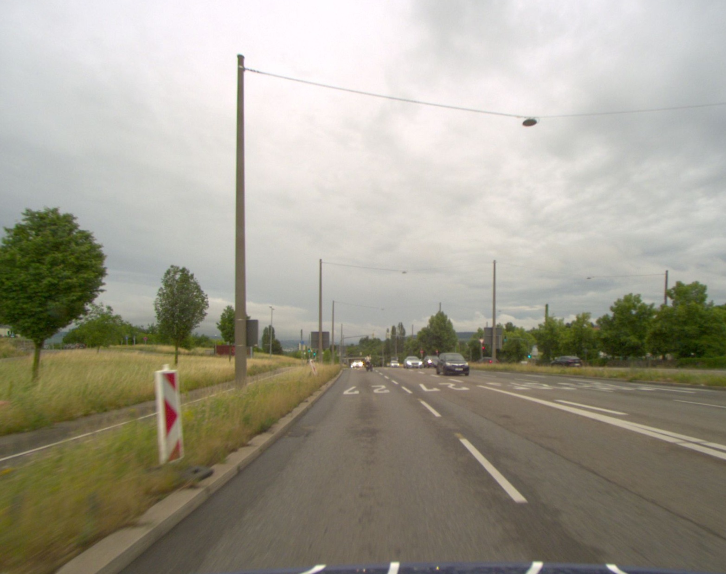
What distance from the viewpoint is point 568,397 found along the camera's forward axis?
45.2 ft

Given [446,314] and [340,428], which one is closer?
[340,428]

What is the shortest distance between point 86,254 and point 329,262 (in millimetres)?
28172

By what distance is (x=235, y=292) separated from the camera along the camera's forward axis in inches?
570

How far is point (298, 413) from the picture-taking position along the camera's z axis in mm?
10578

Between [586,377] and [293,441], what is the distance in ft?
80.4

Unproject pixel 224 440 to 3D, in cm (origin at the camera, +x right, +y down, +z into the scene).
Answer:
(-225, 253, 685)

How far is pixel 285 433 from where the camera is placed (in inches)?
322

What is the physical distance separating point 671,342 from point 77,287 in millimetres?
52153

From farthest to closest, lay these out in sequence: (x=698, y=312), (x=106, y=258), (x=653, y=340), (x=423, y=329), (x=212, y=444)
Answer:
(x=423, y=329)
(x=653, y=340)
(x=698, y=312)
(x=106, y=258)
(x=212, y=444)

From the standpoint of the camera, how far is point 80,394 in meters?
14.1

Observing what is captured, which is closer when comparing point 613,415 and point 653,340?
point 613,415

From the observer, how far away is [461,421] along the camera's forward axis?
30.8 ft

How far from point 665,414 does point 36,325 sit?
2087 centimetres

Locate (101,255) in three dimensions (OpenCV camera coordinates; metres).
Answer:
(-10.38, -1.12, 18.27)

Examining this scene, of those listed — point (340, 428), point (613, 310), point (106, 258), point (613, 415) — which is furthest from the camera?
point (613, 310)

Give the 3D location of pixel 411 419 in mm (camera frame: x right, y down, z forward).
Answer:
(1214, 3241, 9898)

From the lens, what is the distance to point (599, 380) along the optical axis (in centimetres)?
2467

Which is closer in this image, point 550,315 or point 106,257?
point 106,257

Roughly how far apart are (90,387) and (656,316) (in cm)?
5119

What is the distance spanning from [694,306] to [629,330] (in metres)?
10.7

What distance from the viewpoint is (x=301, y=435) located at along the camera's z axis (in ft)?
27.7

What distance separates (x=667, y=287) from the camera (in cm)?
4741
